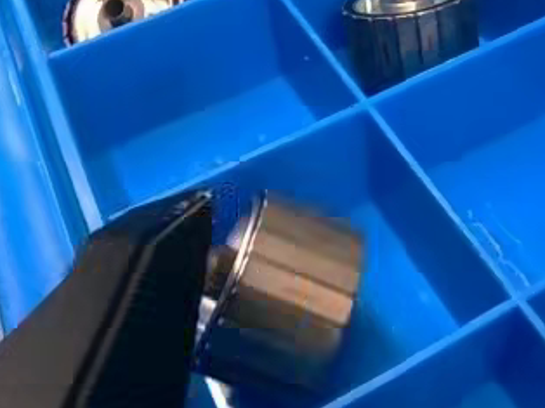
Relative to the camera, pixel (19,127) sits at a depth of 5 inches.
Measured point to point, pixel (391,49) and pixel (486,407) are 3 inches apart.
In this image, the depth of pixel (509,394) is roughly 5 inches.
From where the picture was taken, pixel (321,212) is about 5 inches away.
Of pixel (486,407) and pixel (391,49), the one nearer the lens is pixel (486,407).
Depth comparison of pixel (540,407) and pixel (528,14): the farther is pixel (528,14).
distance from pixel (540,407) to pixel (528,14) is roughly 4 inches
